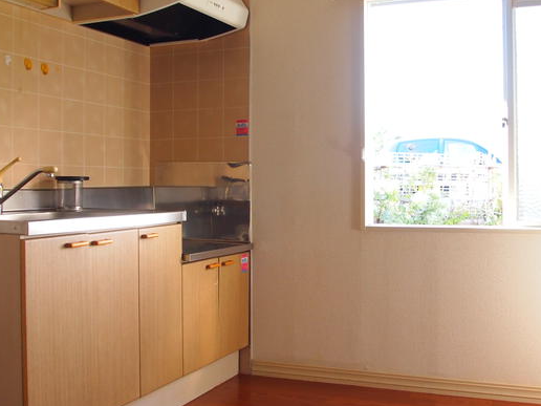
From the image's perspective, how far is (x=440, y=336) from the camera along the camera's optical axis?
3.29 m

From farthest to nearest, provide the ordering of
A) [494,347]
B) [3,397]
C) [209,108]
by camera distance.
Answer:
[209,108] → [494,347] → [3,397]

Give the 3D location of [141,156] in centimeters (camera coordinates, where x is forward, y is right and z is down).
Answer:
(382, -76, -28)

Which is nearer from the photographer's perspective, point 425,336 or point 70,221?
point 70,221

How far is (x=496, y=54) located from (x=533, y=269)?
1126mm

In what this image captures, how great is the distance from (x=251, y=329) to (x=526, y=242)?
160 cm

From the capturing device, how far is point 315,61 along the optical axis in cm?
353

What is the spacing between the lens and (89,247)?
8.27ft

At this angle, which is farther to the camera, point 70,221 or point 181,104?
point 181,104

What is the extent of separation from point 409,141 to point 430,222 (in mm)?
458

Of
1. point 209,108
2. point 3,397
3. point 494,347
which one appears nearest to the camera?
point 3,397

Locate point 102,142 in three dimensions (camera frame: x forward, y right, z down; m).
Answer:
(3.50, -0.91, -0.33)

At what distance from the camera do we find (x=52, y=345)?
2.37 m

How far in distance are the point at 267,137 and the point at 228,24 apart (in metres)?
0.67

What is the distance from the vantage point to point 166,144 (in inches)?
152

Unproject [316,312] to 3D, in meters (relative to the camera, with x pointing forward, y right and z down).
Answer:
(3.56, 0.26, 0.60)

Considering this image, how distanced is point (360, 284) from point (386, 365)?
45 cm

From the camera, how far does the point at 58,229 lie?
2.38 meters

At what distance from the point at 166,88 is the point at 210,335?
1.51m

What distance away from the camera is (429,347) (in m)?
3.32

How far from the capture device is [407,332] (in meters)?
3.36

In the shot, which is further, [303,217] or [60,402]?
[303,217]

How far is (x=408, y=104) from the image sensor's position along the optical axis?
3417 millimetres
